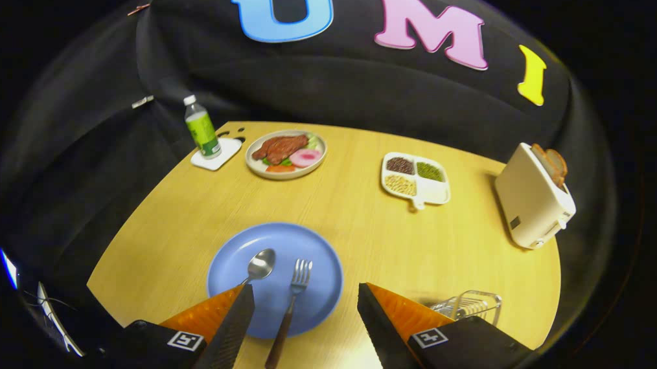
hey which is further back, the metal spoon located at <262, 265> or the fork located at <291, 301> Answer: the metal spoon
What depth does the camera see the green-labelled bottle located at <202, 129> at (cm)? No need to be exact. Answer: roughly 48 cm
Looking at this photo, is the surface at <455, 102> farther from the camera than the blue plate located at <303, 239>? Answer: yes
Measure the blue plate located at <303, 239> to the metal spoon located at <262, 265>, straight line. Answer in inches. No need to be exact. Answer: roughly 3 in
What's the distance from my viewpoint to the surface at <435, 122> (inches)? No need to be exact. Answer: roughly 25 in
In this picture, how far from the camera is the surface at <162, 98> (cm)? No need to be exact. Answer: roughly 65 cm
